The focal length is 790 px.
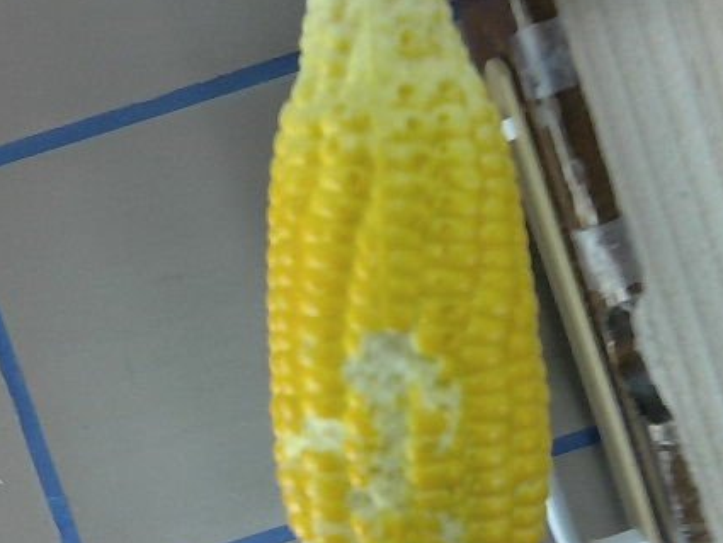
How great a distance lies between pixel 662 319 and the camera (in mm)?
313

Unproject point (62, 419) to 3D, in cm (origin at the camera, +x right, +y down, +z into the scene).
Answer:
(-16.2, 8.0, 42.2)

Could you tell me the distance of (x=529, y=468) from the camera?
0.401ft

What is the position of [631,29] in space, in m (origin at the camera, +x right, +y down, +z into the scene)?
(0.101, -0.090, 0.301)

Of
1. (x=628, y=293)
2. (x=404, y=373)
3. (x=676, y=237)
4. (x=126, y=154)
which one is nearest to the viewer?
(x=404, y=373)

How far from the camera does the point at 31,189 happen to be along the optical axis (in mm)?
416

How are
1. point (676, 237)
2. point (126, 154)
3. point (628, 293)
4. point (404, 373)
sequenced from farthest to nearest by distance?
point (126, 154) → point (676, 237) → point (628, 293) → point (404, 373)

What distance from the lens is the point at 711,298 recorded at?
1.039 feet

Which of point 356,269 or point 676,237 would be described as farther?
point 676,237

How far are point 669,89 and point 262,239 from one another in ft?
0.701

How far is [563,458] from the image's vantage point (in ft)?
1.444

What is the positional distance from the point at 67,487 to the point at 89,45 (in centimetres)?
23.6

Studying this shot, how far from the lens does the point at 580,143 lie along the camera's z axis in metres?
0.245

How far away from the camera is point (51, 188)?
0.417m

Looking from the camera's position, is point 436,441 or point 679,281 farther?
point 679,281

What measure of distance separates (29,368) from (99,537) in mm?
100

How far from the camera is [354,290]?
117 mm

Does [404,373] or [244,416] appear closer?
[404,373]

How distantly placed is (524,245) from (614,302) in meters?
0.143

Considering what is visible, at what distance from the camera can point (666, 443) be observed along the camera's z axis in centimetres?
27.6

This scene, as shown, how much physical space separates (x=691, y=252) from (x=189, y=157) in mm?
251

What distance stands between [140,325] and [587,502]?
268 millimetres

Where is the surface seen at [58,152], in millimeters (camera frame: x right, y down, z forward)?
(-158, -62, 416)
